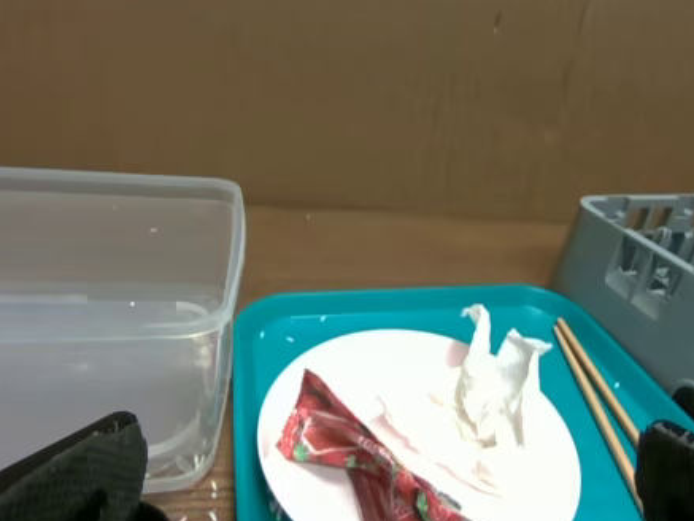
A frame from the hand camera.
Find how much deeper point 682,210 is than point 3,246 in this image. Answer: 11.7cm
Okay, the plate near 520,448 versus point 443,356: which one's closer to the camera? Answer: The plate near 520,448
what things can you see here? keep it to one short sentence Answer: a clear plastic container, a teal tray, a white plate, a crumpled white tissue, a red wrapper, a pair of wooden chopsticks and a grey plastic basket.
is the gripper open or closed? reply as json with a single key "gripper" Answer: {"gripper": "open"}
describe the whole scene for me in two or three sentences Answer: a teal tray sits on a brown wooden-looking surface, holding a white plate with a red wrapper and a crumpled white tissue on it, plus a pair of wooden chopsticks beside the plate. there's a clear plastic container to the left and a grey slotted basket to the right, with a plain brown backdrop behind. dark gripper fingers poke in at the bottom left and right.
